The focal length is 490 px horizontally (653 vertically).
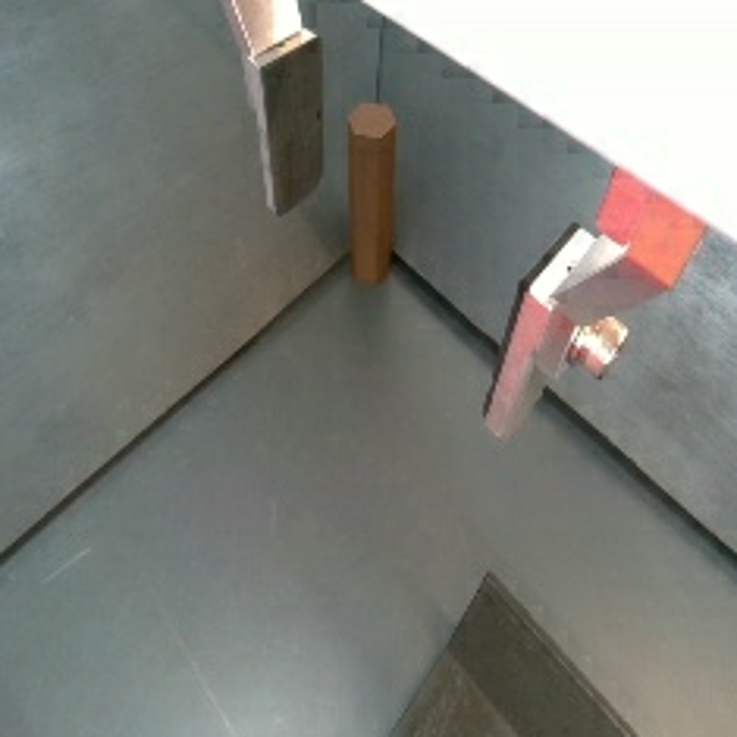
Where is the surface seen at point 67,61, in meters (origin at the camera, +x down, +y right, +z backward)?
(-0.140, -0.182, -0.294)

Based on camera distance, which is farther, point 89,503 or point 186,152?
point 186,152

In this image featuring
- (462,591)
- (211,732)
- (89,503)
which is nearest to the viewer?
(211,732)

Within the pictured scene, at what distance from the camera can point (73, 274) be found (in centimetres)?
29.7

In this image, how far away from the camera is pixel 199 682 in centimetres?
25.7

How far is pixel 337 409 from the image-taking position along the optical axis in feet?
1.117

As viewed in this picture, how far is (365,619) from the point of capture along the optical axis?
0.902ft

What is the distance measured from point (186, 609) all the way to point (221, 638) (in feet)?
0.081

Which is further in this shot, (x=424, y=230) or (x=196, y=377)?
(x=424, y=230)

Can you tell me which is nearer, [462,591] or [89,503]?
[462,591]

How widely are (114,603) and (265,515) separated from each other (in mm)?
93

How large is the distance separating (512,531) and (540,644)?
2.80 inches

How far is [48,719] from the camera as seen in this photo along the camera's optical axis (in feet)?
0.813

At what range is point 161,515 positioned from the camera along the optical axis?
30.1 cm

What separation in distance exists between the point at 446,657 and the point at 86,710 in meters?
0.192

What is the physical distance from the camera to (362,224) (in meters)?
0.361

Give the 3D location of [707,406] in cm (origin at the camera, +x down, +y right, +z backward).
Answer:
(1.7, 20.1, -29.3)

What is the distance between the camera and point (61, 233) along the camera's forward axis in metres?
0.293

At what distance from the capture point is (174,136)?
32.7 centimetres

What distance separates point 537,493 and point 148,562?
242 mm

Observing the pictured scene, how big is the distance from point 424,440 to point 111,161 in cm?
24.2

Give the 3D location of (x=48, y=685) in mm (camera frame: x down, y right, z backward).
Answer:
(128, -172, -255)

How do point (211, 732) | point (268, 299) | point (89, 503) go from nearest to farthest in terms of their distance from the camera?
point (211, 732)
point (89, 503)
point (268, 299)
